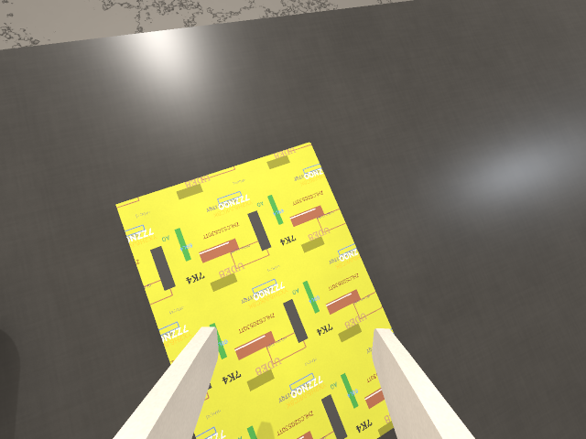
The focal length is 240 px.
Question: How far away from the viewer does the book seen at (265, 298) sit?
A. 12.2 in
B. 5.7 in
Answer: B.

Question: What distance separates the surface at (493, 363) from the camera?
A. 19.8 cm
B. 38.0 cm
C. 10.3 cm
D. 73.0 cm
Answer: A.

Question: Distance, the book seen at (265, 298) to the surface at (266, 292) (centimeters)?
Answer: 0.4 cm

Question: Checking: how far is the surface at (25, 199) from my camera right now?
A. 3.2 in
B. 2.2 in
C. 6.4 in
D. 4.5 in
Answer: C.

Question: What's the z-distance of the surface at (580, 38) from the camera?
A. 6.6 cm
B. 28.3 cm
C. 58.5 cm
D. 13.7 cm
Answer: B.

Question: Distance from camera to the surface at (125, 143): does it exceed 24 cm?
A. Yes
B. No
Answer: B.

